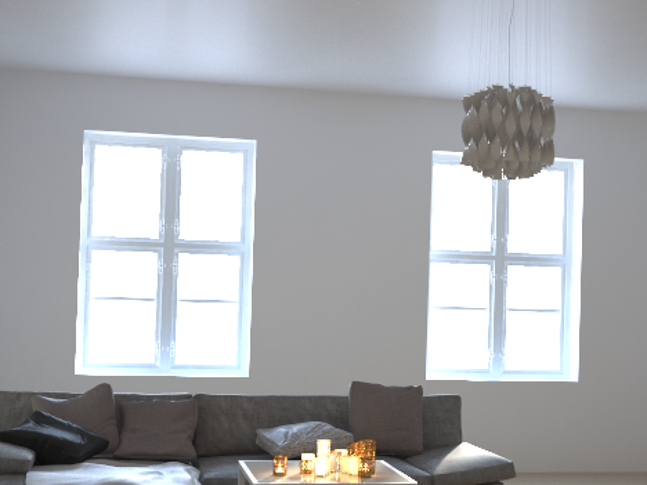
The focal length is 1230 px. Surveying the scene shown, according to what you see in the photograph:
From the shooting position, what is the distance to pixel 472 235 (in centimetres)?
943

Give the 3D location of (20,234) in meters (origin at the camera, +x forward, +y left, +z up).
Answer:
(8.67, 2.08, 0.05)

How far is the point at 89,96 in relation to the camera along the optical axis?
8.78 m

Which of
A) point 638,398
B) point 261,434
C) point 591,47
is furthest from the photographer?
point 638,398

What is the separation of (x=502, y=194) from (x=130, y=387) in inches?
124

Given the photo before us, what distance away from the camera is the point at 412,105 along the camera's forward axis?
9.14 metres

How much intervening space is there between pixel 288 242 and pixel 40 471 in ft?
12.1

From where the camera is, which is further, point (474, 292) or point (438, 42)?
point (474, 292)

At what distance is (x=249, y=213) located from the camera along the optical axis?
359 inches

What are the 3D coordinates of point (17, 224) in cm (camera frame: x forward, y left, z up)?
(867, 210, 12)

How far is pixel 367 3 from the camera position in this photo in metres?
6.35

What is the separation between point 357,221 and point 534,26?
2715 millimetres

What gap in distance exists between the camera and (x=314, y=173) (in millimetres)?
9002

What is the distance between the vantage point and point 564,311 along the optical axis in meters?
9.49

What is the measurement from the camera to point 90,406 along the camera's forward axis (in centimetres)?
632

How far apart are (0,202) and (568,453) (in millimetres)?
4531

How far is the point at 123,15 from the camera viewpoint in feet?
22.7

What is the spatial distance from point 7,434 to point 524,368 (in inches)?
186

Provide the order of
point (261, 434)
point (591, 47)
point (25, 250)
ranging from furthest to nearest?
point (25, 250), point (591, 47), point (261, 434)

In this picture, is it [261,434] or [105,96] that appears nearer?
[261,434]

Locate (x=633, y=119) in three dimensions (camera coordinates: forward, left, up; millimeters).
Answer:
(9406, -2415, 960)

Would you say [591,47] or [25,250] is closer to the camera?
[591,47]

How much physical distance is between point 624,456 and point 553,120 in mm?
5391
